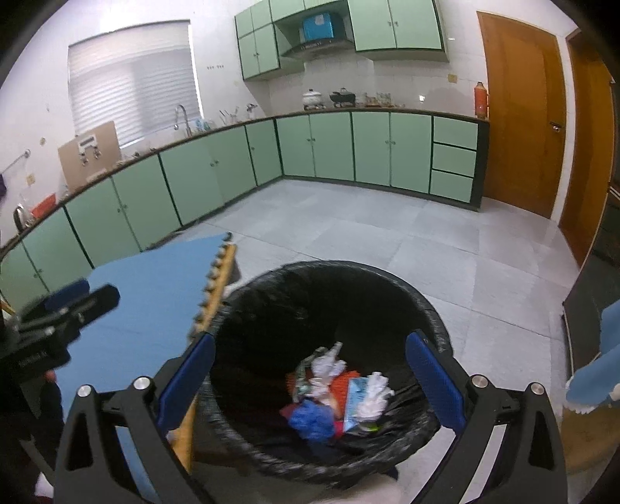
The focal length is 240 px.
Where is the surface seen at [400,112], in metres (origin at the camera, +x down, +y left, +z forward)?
(-1.230, -0.726, 1.551)

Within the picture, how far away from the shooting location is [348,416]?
362 millimetres

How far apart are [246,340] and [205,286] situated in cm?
14.2

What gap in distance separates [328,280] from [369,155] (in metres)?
1.91

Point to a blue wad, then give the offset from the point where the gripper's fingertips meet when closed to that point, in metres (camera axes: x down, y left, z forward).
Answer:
(311,420), offset (0.220, -0.001, 0.202)

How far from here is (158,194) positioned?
62.05 inches

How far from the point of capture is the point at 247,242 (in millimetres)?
1587

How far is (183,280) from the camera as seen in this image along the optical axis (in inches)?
17.77

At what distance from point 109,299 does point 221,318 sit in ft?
0.73

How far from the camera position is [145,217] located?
154.1 centimetres

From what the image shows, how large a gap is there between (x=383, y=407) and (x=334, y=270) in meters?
0.26

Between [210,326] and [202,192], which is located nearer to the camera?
[210,326]

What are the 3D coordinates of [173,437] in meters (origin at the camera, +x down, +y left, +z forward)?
(0.222, 0.175, 0.205)

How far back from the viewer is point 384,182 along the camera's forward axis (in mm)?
2026

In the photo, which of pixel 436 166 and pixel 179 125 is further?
pixel 179 125

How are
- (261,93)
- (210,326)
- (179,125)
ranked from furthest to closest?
(261,93) > (179,125) > (210,326)

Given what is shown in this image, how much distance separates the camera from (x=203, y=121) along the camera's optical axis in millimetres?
2107

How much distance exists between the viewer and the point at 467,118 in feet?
4.08

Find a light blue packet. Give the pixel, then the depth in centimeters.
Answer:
[355,404], 37.9 centimeters
